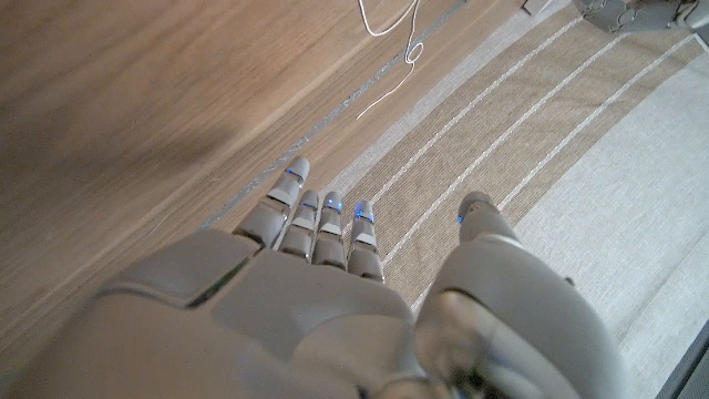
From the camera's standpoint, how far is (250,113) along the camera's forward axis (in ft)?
0.650

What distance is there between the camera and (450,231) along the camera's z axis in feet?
1.769

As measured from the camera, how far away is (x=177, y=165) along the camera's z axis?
0.182m

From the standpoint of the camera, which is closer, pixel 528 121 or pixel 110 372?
pixel 110 372

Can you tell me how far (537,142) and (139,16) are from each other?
0.733m

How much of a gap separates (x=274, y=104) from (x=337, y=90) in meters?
0.091

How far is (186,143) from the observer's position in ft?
0.564

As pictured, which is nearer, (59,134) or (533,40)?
(59,134)

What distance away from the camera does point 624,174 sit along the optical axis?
0.583 metres

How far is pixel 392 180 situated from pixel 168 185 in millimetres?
431

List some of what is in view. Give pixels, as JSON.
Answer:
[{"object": "string", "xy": [377, 33]}]

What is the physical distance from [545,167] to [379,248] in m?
0.438

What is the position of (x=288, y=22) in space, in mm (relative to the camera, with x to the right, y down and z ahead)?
(-39, -108, 158)

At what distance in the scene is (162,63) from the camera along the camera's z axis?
0.394ft

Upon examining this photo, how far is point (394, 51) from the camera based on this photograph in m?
0.306

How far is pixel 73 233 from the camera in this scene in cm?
15.8

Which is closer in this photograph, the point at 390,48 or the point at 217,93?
the point at 217,93

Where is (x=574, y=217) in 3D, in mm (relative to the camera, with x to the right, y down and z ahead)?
(513, 26, 561)
